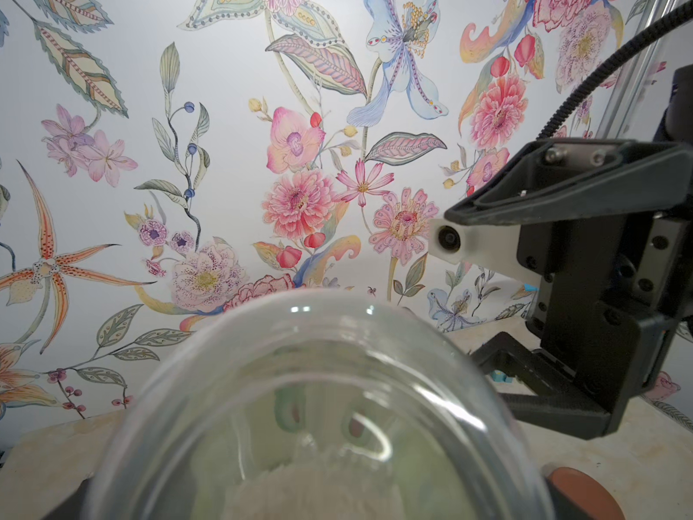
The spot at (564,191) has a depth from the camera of 12 centimetres.
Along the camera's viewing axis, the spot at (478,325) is 81 centimetres out.
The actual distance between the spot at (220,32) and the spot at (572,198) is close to 41 centimetres.
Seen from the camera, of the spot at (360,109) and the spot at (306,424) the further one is the spot at (360,109).
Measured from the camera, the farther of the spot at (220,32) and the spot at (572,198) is the spot at (220,32).
